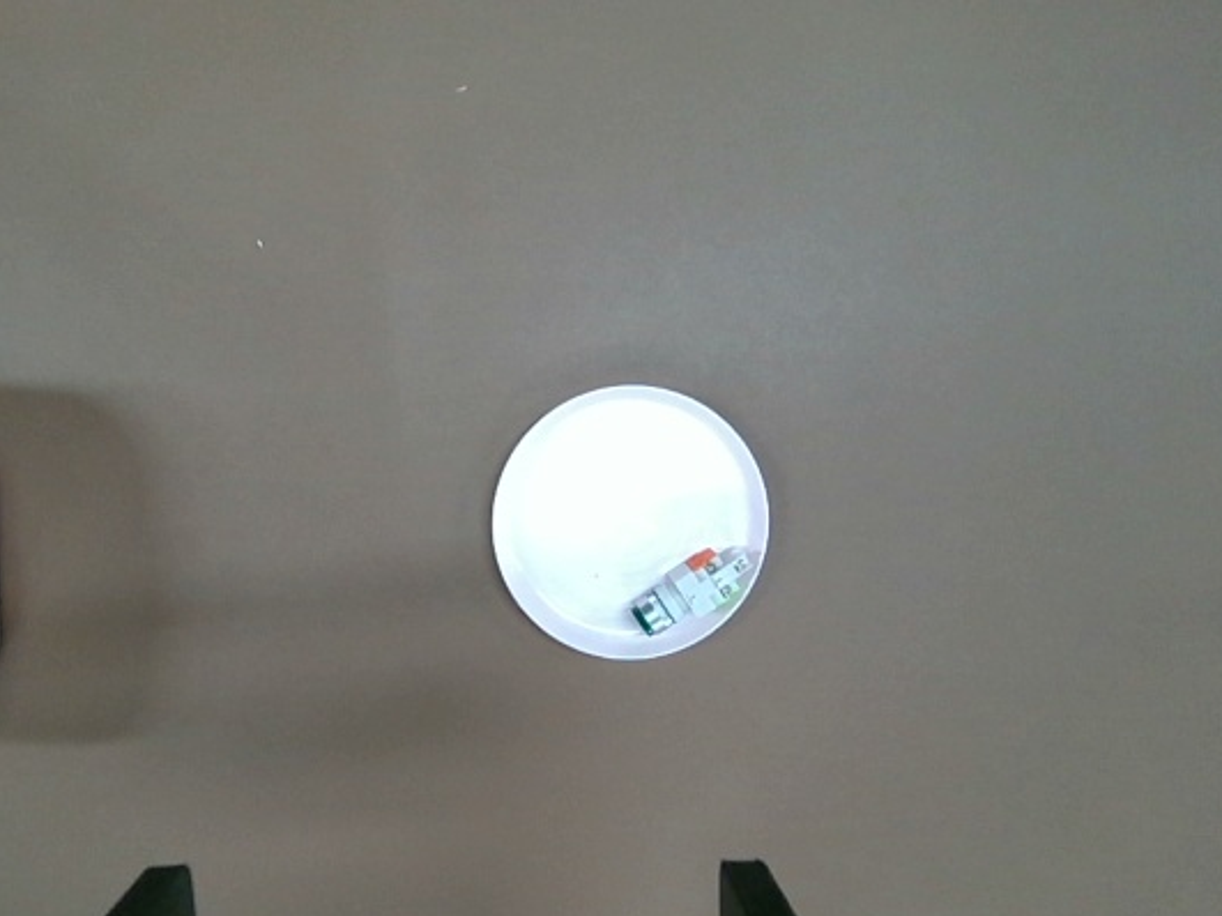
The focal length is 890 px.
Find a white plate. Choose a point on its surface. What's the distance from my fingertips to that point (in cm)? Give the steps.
Where the fingertips would meet: at (457, 880), depth ≈ 16.4 cm
White plate: at (631, 482), depth ≈ 60.5 cm
Forward = object depth - fingertip depth = 60.5 - 16.4 = 44.1 cm
Right of the fingertips ≈ 8.9 cm
Down from the fingertips ≈ -11.0 cm
Straight-line distance = √(forward² + right² + down²) = √(44.1² + 8.9² + (-11.0)²) = 46.3 cm
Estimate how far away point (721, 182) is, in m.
0.580
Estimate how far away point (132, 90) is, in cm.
58.6
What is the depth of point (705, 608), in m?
0.589
